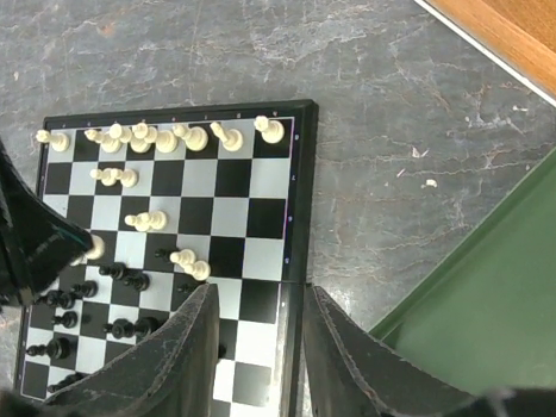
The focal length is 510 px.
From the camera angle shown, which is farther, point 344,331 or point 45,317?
point 45,317

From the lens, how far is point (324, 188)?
0.404 meters

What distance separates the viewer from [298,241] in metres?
0.390

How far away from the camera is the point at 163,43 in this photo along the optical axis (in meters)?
0.487

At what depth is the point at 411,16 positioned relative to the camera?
40.0cm

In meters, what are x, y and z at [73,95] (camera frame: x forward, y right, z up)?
(0.521, -0.208, 0.114)

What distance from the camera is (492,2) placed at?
1.198ft

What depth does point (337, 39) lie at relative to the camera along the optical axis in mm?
420

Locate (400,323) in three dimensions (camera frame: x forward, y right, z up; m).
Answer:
(0.362, 0.087, -0.082)

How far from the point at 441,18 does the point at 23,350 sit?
0.465 metres

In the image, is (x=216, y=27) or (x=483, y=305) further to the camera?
(x=216, y=27)

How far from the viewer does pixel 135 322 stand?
43.2 cm

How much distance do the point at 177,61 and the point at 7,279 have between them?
27.3cm

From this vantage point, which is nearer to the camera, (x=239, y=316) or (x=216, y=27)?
(x=239, y=316)

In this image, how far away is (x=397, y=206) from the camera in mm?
381

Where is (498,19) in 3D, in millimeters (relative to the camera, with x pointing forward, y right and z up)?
(362, 151, 130)

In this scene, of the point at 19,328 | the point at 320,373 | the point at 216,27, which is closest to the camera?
the point at 320,373

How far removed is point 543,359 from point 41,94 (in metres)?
0.519

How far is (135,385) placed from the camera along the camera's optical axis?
7.7 cm

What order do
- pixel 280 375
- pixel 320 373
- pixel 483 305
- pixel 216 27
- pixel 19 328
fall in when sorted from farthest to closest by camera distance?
pixel 19 328 → pixel 216 27 → pixel 280 375 → pixel 483 305 → pixel 320 373

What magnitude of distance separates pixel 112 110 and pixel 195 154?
12.2cm

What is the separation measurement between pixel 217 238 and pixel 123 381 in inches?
13.25

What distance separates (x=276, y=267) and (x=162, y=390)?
1.043 ft
